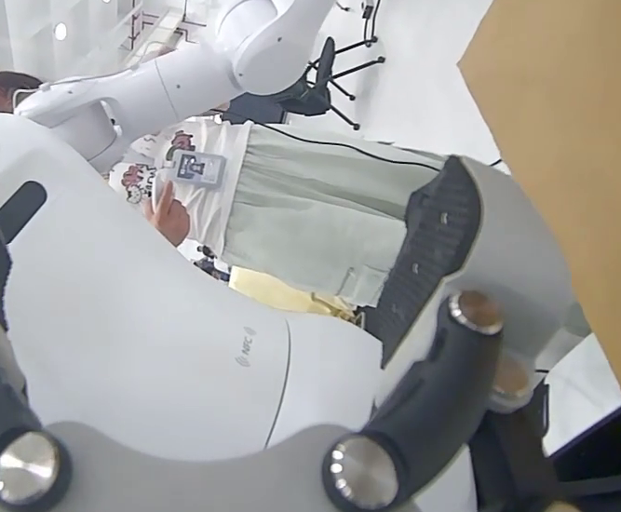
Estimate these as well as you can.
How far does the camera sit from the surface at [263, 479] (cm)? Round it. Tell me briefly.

Seen from the camera, the surface at [263, 479] lies at a depth of 6 centimetres.

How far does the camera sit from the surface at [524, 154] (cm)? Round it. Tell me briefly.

Seen from the camera, the surface at [524, 154] lies at a depth of 29 centimetres.

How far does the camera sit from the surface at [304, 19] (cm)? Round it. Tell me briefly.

Seen from the camera, the surface at [304, 19] lies at a depth of 48 centimetres.

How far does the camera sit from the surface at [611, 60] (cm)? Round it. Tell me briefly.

Seen from the camera, the surface at [611, 60] lies at a depth of 23 centimetres.

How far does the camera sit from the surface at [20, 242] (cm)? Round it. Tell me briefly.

Seen from the camera, the surface at [20, 242] lies at a depth of 31 centimetres.

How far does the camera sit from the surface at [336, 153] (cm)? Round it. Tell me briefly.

Seen from the camera, the surface at [336, 153] lies at a depth of 95 centimetres.

